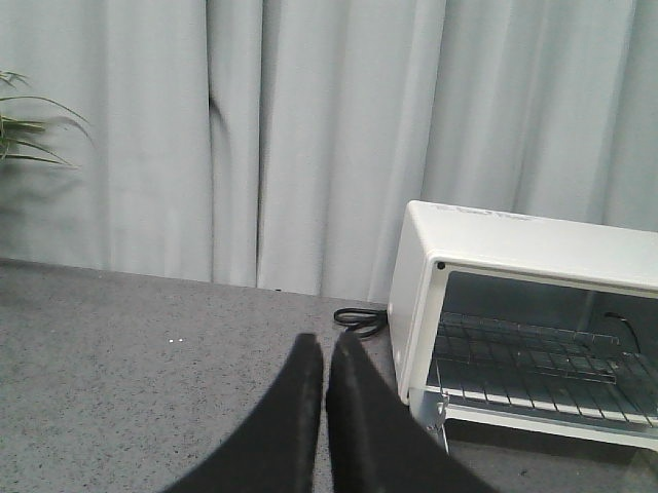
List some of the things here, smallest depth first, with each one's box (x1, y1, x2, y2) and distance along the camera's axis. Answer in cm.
- white toaster oven: [388, 201, 658, 451], 72.2 cm
- black power cord: [333, 308, 388, 339], 74.3 cm
- green plant: [0, 71, 86, 166], 74.7 cm
- white curtain: [0, 0, 658, 301], 74.9 cm

